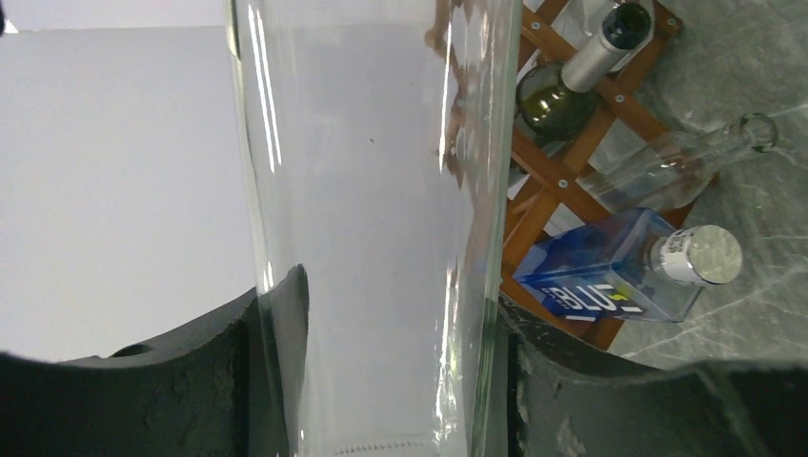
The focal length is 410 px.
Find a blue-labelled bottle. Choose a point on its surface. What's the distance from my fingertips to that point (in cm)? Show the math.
Where the fingertips would meet: at (386, 279), depth ≈ 14.9 cm
Blue-labelled bottle: at (624, 268), depth ≈ 26.0 cm
Forward = object depth - fingertip depth = 26.0 - 14.9 = 11.1 cm
Right of the fingertips ≈ 14.7 cm
Down from the fingertips ≈ 0.7 cm
Straight-line distance = √(forward² + right² + down²) = √(11.1² + 14.7² + 0.7²) = 18.4 cm
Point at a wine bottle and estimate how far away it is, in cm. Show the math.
Position in the image: (660, 178)
Opposite edges: (666, 133), (698, 195)
Size in the image = √((698 - 666)² + (195 - 133)²) = 70 px
True size ≈ 5.8 cm
Depth = focal length × true size / size in the image = 410 × 5.8 / 70 = 34.0 cm
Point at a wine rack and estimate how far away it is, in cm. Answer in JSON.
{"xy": [551, 189], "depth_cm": 36.4}
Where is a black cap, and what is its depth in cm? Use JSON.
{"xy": [627, 23], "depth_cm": 26.5}
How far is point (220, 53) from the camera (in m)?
0.70
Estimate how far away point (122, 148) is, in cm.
62.5
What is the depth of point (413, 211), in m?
0.11
